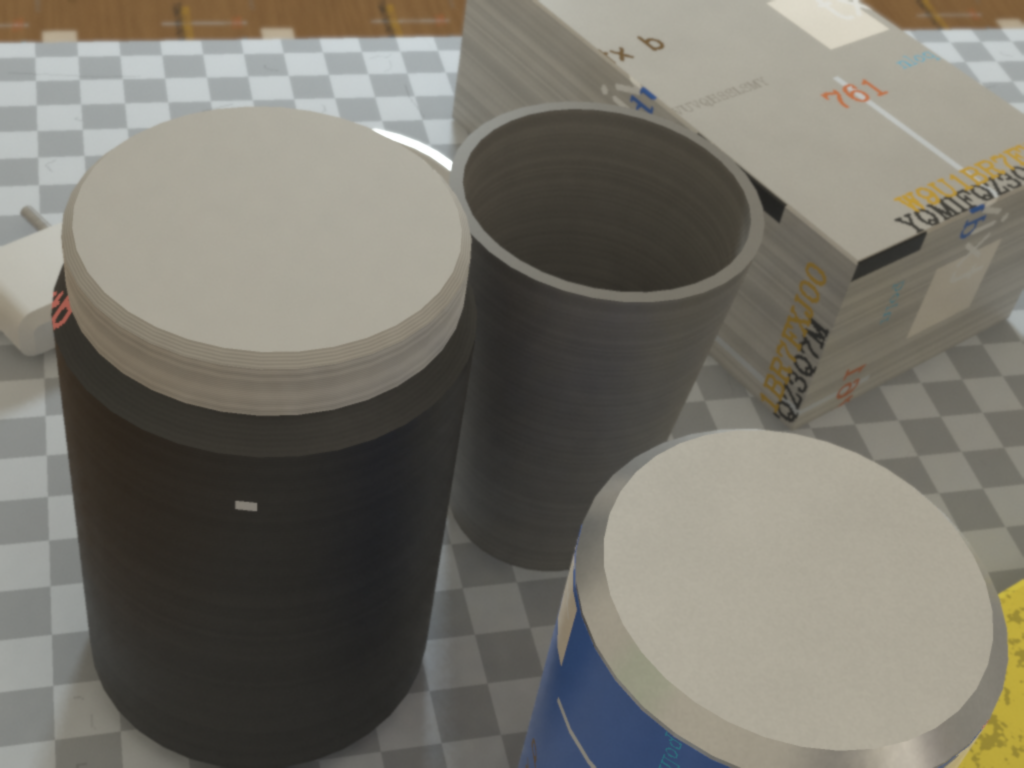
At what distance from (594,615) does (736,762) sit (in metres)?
0.032

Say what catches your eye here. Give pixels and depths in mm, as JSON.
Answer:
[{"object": "cup", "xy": [577, 345], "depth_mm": 310}]

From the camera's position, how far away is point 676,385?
33.1 centimetres

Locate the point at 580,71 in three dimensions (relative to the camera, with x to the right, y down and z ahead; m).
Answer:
(0.021, -0.095, 0.445)

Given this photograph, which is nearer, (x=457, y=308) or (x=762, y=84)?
(x=457, y=308)

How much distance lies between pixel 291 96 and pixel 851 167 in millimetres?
202

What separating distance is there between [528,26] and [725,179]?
144 mm

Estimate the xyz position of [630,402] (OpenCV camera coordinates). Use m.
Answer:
(0.026, 0.004, 0.326)

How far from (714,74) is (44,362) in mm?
210

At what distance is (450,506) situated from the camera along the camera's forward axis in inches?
15.30

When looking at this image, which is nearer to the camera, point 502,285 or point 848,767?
point 848,767

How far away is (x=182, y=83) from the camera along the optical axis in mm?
507

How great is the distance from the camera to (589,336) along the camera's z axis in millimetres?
307

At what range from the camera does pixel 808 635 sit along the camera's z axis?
23.7 cm

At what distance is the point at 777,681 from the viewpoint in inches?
9.04

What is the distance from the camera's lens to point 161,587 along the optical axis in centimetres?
28.0

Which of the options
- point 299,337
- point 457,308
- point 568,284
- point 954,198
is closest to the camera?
point 299,337

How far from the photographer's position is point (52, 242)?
417 mm
